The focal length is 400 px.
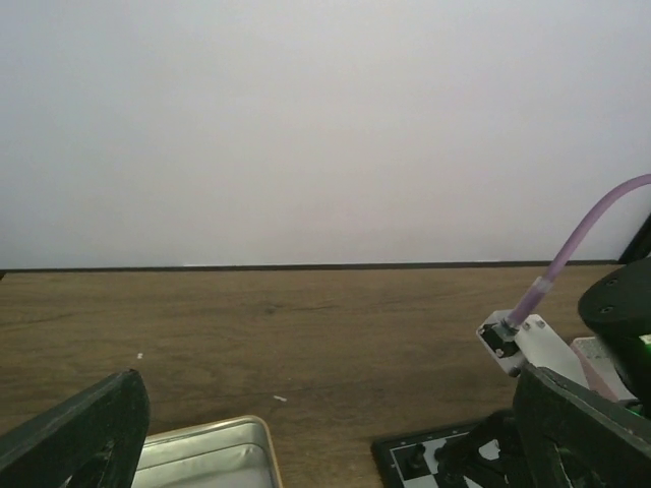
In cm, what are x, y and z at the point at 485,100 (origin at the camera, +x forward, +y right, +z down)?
(58.3, 23.0, -21.7)

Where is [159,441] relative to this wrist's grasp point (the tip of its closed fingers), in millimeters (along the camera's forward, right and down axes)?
(266, -157, 143)

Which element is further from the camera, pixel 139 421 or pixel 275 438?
pixel 275 438

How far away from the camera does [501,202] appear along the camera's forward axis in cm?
70.2

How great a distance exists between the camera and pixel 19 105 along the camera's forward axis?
0.478 metres

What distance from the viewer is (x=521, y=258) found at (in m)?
0.795

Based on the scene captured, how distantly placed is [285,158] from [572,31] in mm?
436

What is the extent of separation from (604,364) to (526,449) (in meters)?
0.595

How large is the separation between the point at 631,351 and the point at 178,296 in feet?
1.771

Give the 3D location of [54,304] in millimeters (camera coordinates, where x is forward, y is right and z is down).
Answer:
(538, -376, 78)

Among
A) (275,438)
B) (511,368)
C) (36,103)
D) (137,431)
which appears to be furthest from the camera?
(36,103)

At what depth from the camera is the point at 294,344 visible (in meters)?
0.534

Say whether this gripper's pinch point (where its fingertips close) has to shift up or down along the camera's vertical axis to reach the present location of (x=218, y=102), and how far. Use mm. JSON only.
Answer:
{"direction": "up", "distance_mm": 224}

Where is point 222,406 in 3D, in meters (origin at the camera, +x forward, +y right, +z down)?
(0.447, -0.121, 0.179)

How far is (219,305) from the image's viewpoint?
57.6 centimetres

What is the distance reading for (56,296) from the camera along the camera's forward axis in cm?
55.0

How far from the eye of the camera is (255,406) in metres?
0.454

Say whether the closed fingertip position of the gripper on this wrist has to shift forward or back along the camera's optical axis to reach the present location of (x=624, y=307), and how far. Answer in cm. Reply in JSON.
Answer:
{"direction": "forward", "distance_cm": 8.0}

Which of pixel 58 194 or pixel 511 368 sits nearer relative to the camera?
pixel 511 368

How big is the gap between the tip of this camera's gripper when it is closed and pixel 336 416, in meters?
0.393

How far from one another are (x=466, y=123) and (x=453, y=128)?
0.021m

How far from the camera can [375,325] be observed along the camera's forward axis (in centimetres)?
58.1

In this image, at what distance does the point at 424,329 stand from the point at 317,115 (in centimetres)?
34.3

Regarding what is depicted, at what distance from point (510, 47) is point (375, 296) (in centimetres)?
40.5

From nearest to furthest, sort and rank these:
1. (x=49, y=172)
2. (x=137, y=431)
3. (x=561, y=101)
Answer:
(x=137, y=431) < (x=49, y=172) < (x=561, y=101)

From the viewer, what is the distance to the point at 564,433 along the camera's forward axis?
0.251 ft
